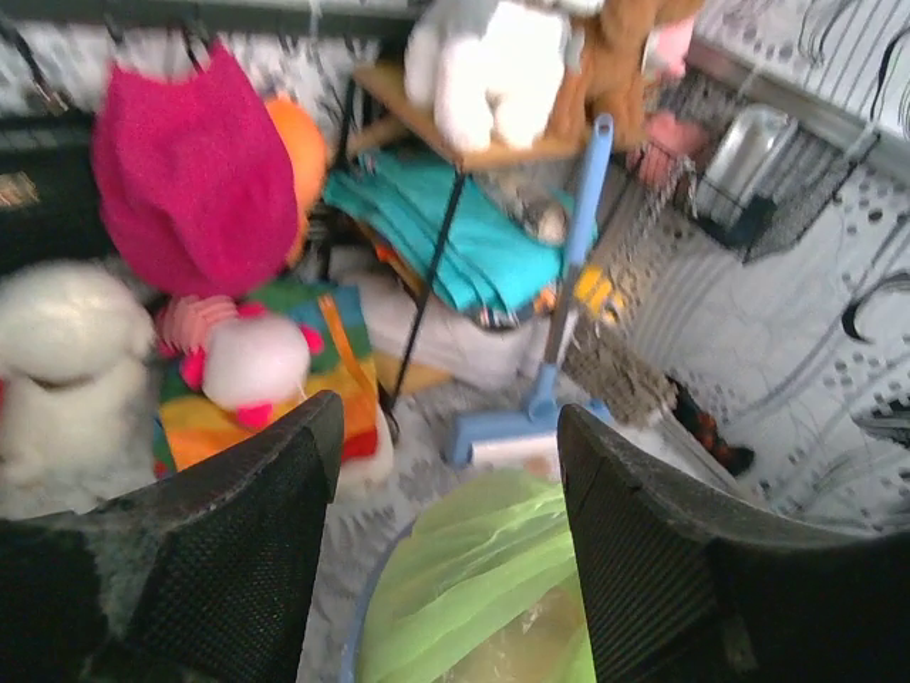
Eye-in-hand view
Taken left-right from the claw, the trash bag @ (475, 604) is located 1.1 centimetres to the right.
